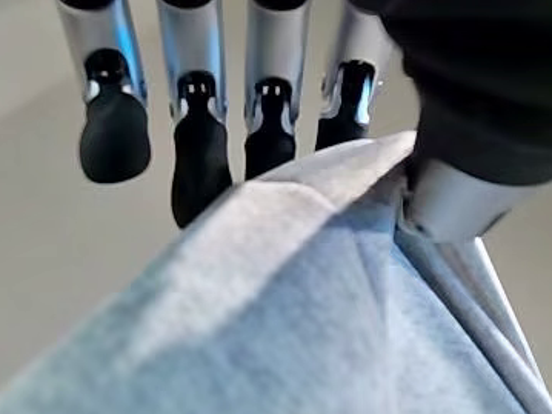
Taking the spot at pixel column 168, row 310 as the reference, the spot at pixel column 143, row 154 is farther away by 44 mm.
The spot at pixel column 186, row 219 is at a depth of 130 mm.
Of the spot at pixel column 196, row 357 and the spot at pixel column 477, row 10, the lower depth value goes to the spot at pixel column 477, row 10.
